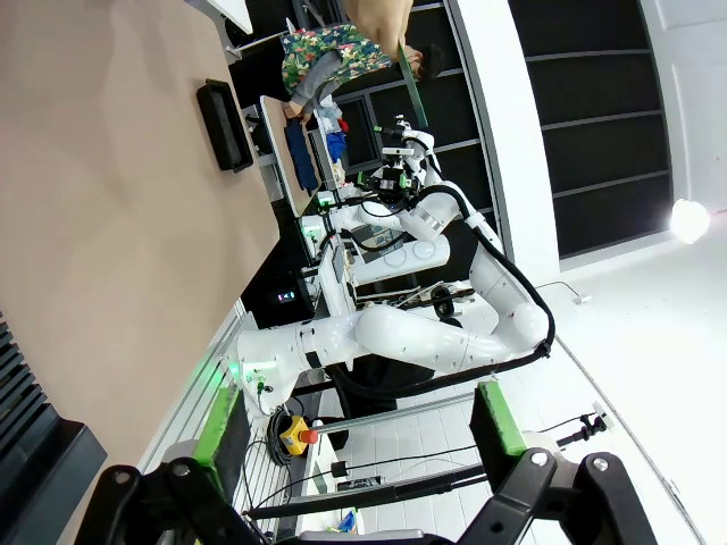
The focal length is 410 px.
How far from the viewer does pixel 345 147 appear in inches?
177.81

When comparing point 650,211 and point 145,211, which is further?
point 650,211

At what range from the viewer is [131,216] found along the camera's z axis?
40.8 centimetres

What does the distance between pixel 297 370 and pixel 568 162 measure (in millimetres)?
4758

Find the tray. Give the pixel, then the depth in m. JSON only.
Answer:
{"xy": [223, 124], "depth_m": 0.742}

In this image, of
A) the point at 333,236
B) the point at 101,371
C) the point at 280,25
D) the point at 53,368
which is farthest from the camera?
the point at 280,25

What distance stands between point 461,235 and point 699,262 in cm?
326.2

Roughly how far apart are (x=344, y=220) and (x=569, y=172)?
3.82 meters

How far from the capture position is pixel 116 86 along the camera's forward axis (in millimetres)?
403

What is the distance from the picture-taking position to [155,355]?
39.4 centimetres

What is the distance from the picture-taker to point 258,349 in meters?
0.90

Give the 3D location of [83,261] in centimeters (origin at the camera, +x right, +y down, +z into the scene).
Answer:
(-25.4, -1.6, 31.4)

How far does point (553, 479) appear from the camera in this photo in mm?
95

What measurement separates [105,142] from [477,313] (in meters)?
4.63

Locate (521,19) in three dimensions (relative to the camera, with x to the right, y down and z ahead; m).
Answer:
(1.856, -3.019, 3.876)

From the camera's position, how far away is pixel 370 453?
321.1 cm

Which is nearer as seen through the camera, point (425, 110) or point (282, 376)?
point (282, 376)

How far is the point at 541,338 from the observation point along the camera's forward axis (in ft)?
2.75
